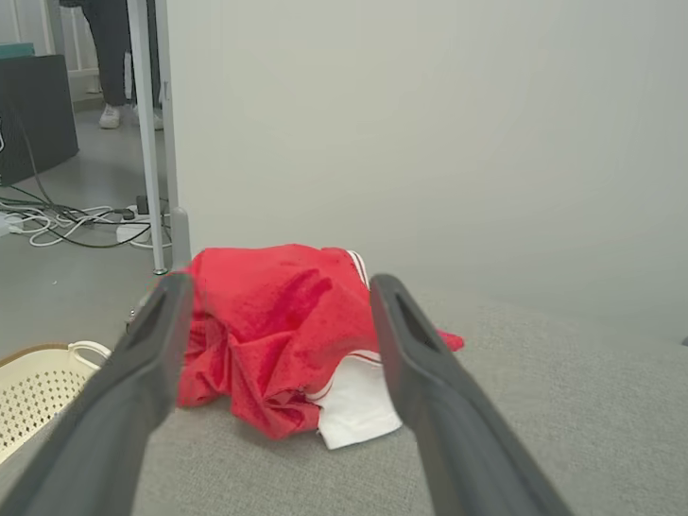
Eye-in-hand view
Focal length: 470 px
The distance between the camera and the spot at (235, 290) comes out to 12 in.
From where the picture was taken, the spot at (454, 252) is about 32 in away.
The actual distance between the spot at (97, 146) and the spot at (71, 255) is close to 47 in.
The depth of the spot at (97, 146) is 87 in.
